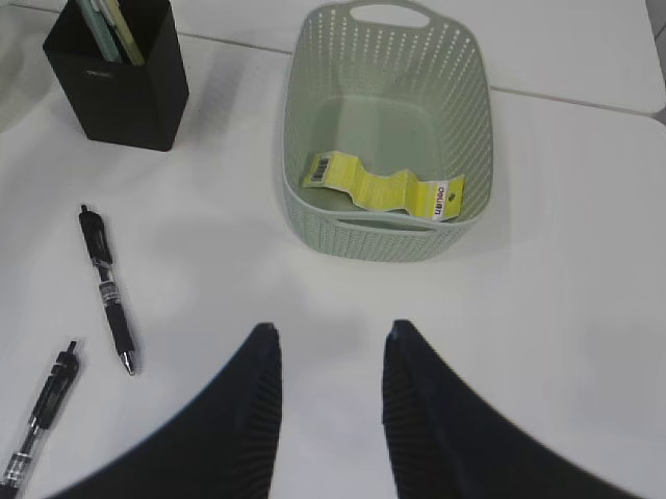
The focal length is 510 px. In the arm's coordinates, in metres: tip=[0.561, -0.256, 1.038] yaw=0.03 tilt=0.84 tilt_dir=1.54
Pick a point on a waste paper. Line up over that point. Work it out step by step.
Waste paper: pixel (384, 187)
Spot straight below the gripper: (297, 414)
Error right in the image ≈ 0.074 m
Error up in the image ≈ 0.187 m
Image right, in the arm's axes = (cos(yaw), sin(yaw)) = (cos(0.03), sin(0.03)) = (1.000, 0.030)
Image up, in the arm's axes = (-sin(yaw), cos(yaw)) = (-0.030, 1.000)
Move = error right × image right + error up × image up = 0.074 × (1.000, 0.030) + 0.187 × (-0.030, 1.000) = (0.068, 0.189) m
Goal = tip + move = (0.561, -0.256) + (0.068, 0.189) = (0.629, -0.067) m
Length of the move = √(0.068² + 0.189²) = 0.201 m
Already lined up (within 0.02 m)? 0.201 ≥ 0.02, so no
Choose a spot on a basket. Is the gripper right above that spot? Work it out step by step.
Basket: pixel (384, 134)
Spot straight below the gripper: (297, 414)
Error right in the image ≈ 0.079 m
Error up in the image ≈ 0.251 m
Image right, in the arm's axes = (cos(yaw), sin(yaw)) = (cos(0.03), sin(0.03)) = (1.000, 0.030)
Image up, in the arm's axes = (-sin(yaw), cos(yaw)) = (-0.030, 1.000)
Move = error right × image right + error up × image up = 0.079 × (1.000, 0.030) + 0.251 × (-0.030, 1.000) = (0.071, 0.253) m
Goal = tip + move = (0.561, -0.256) + (0.071, 0.253) = (0.632, -0.003) m
Length of the move = √(0.071² + 0.253²) = 0.263 m
Lined up (within 0.02 m)? 0.263 ≥ 0.02, so no
